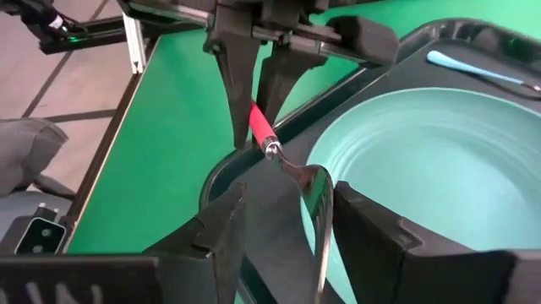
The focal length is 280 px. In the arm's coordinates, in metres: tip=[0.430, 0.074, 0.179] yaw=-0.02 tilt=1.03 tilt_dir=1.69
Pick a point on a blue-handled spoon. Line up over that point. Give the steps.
Blue-handled spoon: pixel (436, 58)
Where the gripper would land: (324, 290)
Offset right in the image ≈ 0.197 m
Offset up in the image ≈ 0.298 m
Image right, in the arm's axes = (cos(yaw), sin(yaw)) = (cos(-0.02), sin(-0.02)) = (1.000, -0.020)
Image up, in the arm's axes = (-sin(yaw), cos(yaw)) = (0.020, 1.000)
Move = offset right × image right + offset up × image up = 0.197 × (1.000, -0.020) + 0.298 × (0.020, 1.000) = (0.203, 0.294) m
New position = tip + move = (0.430, 0.074) + (0.203, 0.294) = (0.633, 0.368) m
Length of the move = √(0.203² + 0.294²) = 0.357 m
Lined up before the move (within 0.02 m)? 0.357 ≥ 0.02, so no
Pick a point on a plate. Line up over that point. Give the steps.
Plate: pixel (433, 148)
Where the gripper would land: (324, 290)
Offset right in the image ≈ 0.140 m
Offset up in the image ≈ 0.143 m
Image right, in the arm's axes = (cos(yaw), sin(yaw)) = (cos(-0.02), sin(-0.02)) = (1.000, -0.020)
Image up, in the arm's axes = (-sin(yaw), cos(yaw)) = (0.020, 1.000)
Move = offset right × image right + offset up × image up = 0.140 × (1.000, -0.020) + 0.143 × (0.020, 1.000) = (0.143, 0.140) m
New position = tip + move = (0.430, 0.074) + (0.143, 0.140) = (0.573, 0.214) m
Length of the move = √(0.143² + 0.140²) = 0.200 m
Lined up before the move (within 0.02 m)? 0.200 ≥ 0.02, so no
